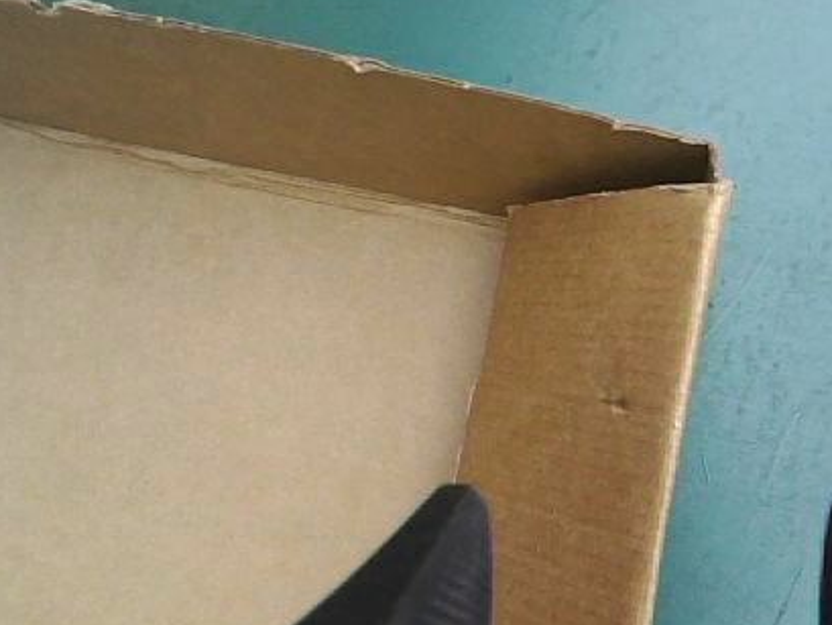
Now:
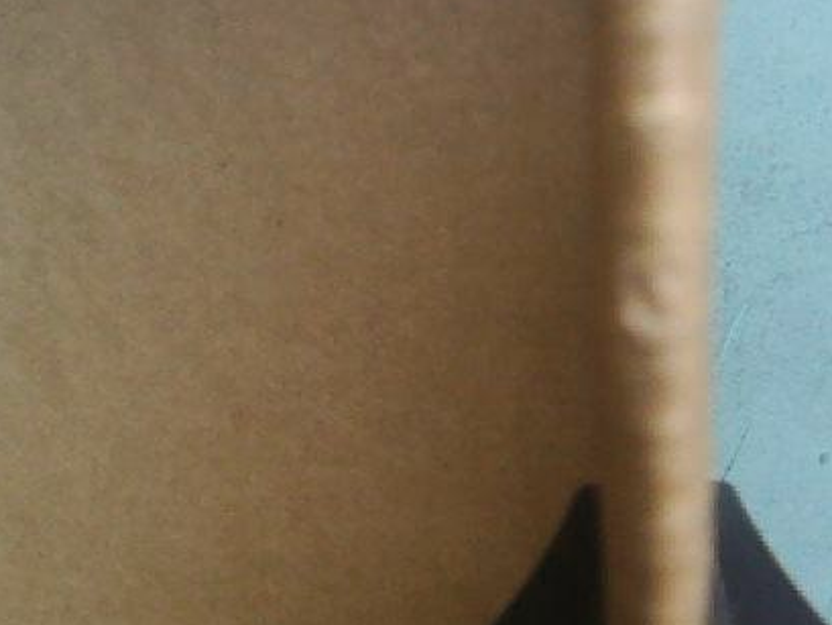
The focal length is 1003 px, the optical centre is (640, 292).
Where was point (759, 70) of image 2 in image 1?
[809, 123]
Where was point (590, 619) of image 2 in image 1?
on the gripper
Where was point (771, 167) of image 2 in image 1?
[825, 244]
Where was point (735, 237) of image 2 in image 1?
[783, 331]
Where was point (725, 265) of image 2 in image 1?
[772, 367]
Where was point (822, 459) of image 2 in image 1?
out of view
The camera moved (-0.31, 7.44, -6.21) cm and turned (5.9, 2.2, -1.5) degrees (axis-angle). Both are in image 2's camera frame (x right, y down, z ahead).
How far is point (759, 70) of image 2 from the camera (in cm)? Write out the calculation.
In image 1: (809, 123)
Lens distortion: small
Corrected for the turn = (809, 123) rotated by (-5.9, -2.2, 1.5) degrees = (771, 232)
Shift in y = 232 - 70 = 162 px
Pixels from centre = 232 - 292 = -60 px
Depth = (focal length * move down - pixels from centre * move ahead) / shift = (1003 * 7.44 - (-60) * (-6.21)) / 162 = (7462.32 - 372.6) / 162 = 7089.72 / 162 = 43.8 cm
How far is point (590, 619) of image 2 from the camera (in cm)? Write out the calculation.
In image 1: it moves with the camera, so can't triangulate
Estimated depth: about 8.8 cm
